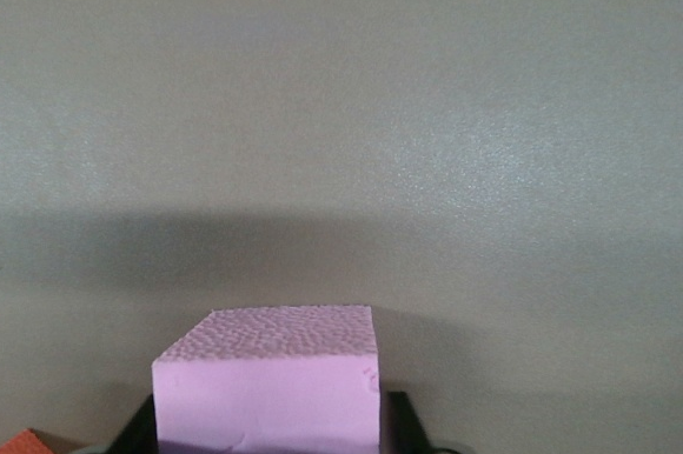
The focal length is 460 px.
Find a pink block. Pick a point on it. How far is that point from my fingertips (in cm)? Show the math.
Where the fingertips would meet: pixel (278, 406), depth ≈ 16.4 cm
Pink block: pixel (267, 391), depth ≈ 11.7 cm
Ahead = object depth − fingertip depth = 11.7 − 16.4 = -4.7 cm
Right of the fingertips ≈ 0.0 cm
Down from the fingertips ≈ -2.1 cm
Total distance = √(ahead² + right² + down²) = √((-4.7)² + 0.0² + (-2.1)²) = 5.1 cm
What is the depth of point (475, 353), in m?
0.171
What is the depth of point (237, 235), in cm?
17.6
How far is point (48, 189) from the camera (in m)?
0.181
